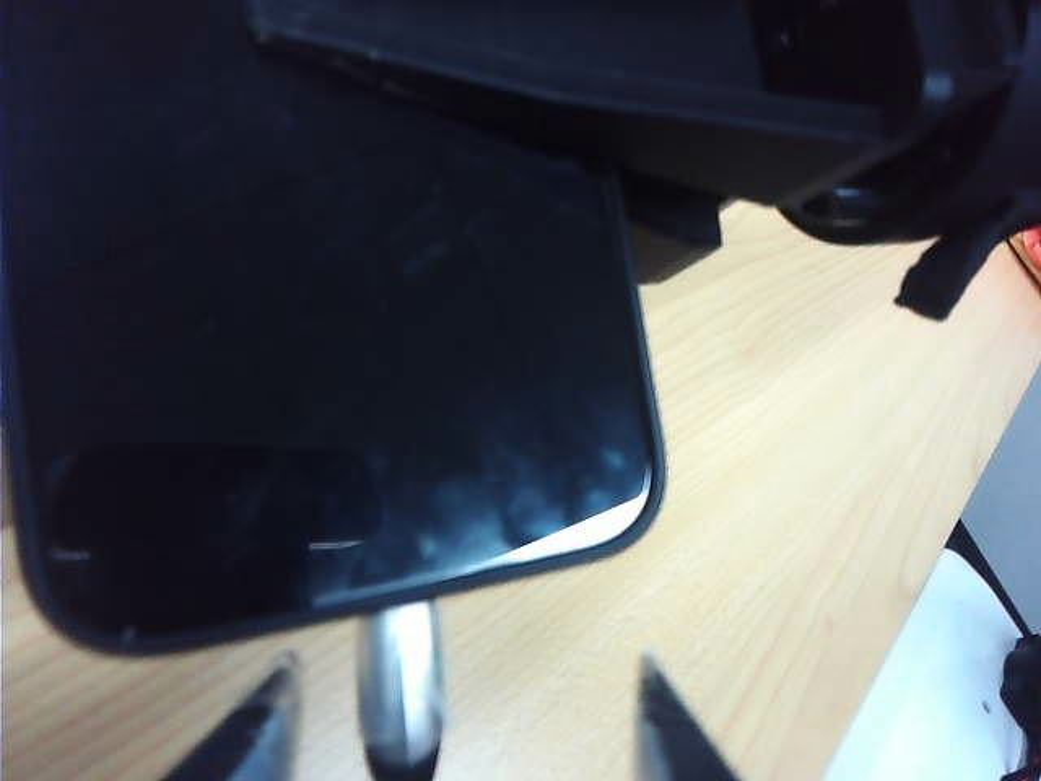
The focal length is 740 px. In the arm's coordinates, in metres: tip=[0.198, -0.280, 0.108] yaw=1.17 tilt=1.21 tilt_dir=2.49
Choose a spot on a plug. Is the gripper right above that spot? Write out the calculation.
Plug: at (404, 685)
Going straight down, the gripper lands at: (460, 689)
Offset right in the image ≈ -0.008 m
Offset up in the image ≈ -0.001 m
Image right, in the arm's axes = (cos(yaw), sin(yaw)) = (cos(1.17), sin(1.17)) = (0.390, 0.921)
Image up, in the arm's axes = (-sin(yaw), cos(yaw)) = (-0.921, 0.390)
Move = offset right · image right + offset up · image up = -0.008 · (0.390, 0.921) + (-0.001) · (-0.921, 0.390) = (-0.002, -0.008) m
Goal = tip + move = (0.198, -0.280) + (-0.002, -0.008) = (0.196, -0.288) m
Length of the move = √((-0.002)² + (-0.008)²) = 0.008 m
Lined up (within 0.02 m)? 0.008 < 0.02, so yes
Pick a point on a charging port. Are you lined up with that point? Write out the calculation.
Charging port: at (383, 597)
Going straight down, the gripper lands at: (460, 689)
Offset right in the image ≈ -0.013 m
Offset up in the image ≈ 0.008 m
Image right, in the arm's axes = (cos(yaw), sin(yaw)) = (cos(1.17), sin(1.17)) = (0.390, 0.921)
Image up, in the arm's axes = (-sin(yaw), cos(yaw)) = (-0.921, 0.390)
Move = offset right · image right + offset up · image up = -0.013 · (0.390, 0.921) + 0.008 · (-0.921, 0.390) = (-0.012, -0.009) m
Goal = tip + move = (0.198, -0.280) + (-0.012, -0.009) = (0.186, -0.289) m
Length of the move = √((-0.012)² + (-0.009)²) = 0.015 m
Lined up (within 0.02 m)? 0.015 < 0.02, so yes
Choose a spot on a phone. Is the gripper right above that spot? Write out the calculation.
Phone: at (327, 309)
Going straight down, the gripper lands at: (460, 689)
Offset right in the image ≈ -0.031 m
Offset up in the image ≈ 0.038 m
Image right, in the arm's axes = (cos(yaw), sin(yaw)) = (cos(1.17), sin(1.17)) = (0.390, 0.921)
Image up, in the arm's axes = (-sin(yaw), cos(yaw)) = (-0.921, 0.390)
Move = offset right · image right + offset up · image up = -0.031 · (0.390, 0.921) + 0.038 · (-0.921, 0.390) = (-0.047, -0.014) m
Goal = tip + move = (0.198, -0.280) + (-0.047, -0.014) = (0.151, -0.294) m
Length of the move = √((-0.047)² + (-0.014)²) = 0.049 m
Lined up (within 0.02 m)? 0.049 ≥ 0.02, so no
